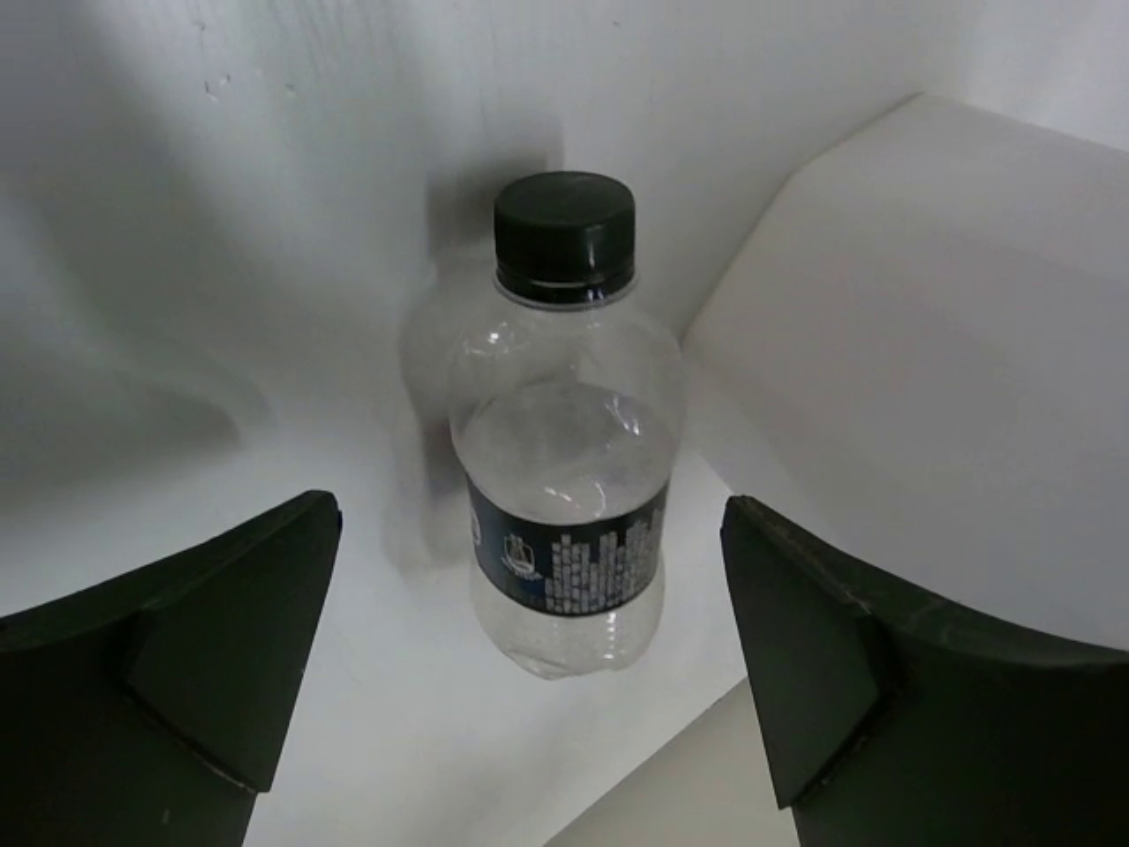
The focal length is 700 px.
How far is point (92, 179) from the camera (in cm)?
10.8
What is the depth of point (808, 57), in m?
0.19
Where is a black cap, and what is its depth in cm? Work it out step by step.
Pixel: (561, 221)
Opposite edges: (496, 239), (634, 239)
Size in pixels = 634 - 496 = 138 px
Actual size ≈ 2.9 cm
Depth = focal length × actual size / size in pixels = 700 × 2.9 / 138 = 14.7 cm
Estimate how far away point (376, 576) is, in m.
0.23
